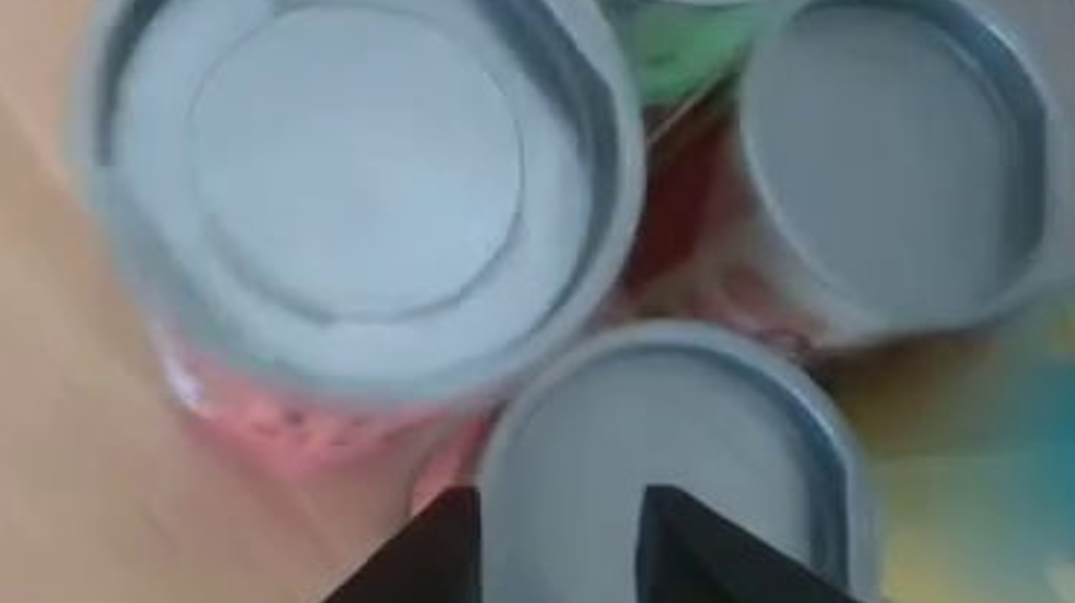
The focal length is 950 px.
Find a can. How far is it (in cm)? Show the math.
Location: (359, 126)
Edges: (114, 252), (609, 32)
Apparent size = √((609 - 114)² + (252 - 32)²) = 542 px
Physical size ≈ 6.6 cm
Distance = focal length × physical size / apparent size = 950 × 6.6 / 542 = 11.6 cm
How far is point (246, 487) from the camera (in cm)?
18.1
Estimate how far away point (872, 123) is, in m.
0.16
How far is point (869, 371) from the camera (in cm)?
18.5
